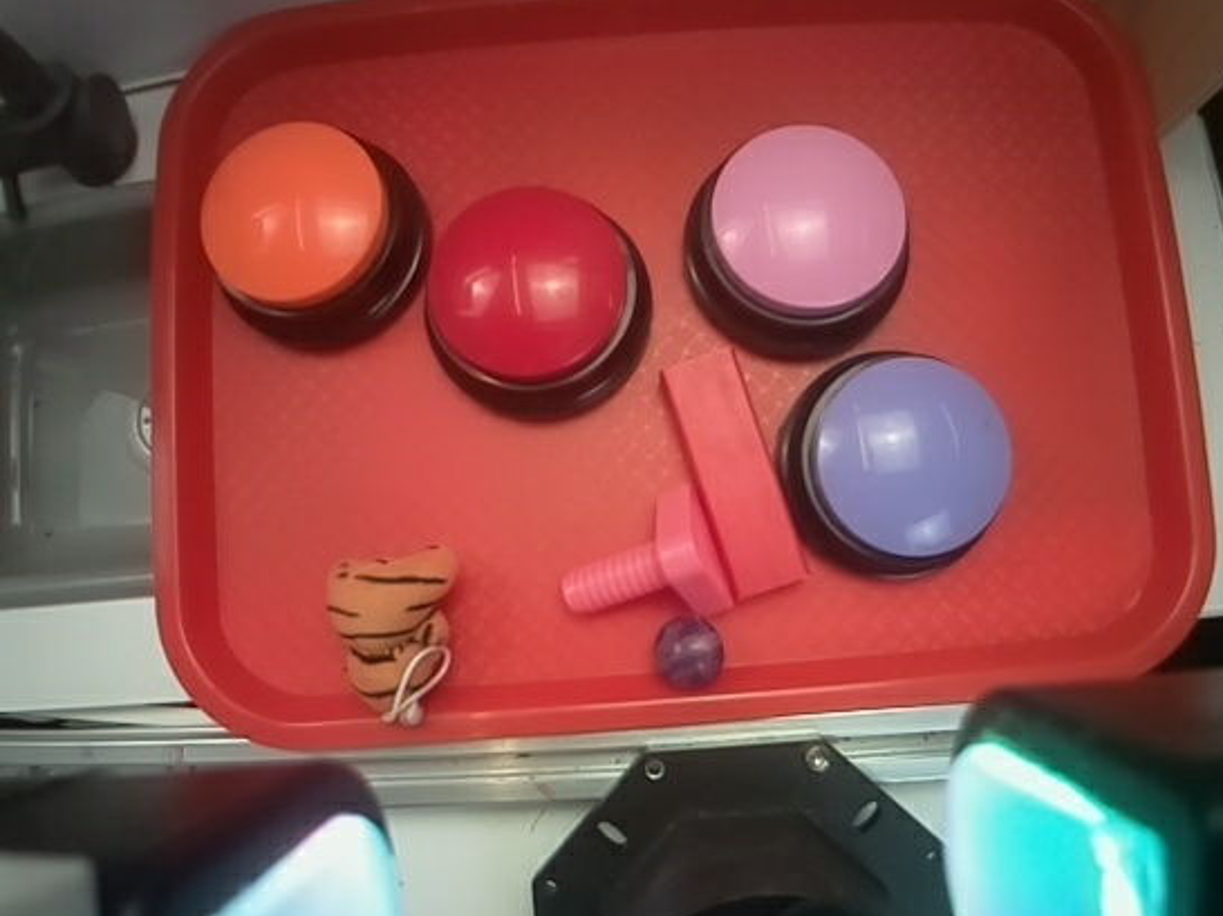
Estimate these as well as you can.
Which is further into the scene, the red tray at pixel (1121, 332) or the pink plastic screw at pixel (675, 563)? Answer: The red tray.
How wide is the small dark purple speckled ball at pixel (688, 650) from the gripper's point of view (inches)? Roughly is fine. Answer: 1 in.
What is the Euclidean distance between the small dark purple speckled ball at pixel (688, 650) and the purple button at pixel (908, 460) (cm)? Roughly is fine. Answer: 10 cm.
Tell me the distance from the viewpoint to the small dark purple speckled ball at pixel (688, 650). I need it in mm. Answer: 263 mm.
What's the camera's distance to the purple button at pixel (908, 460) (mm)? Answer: 254 mm.
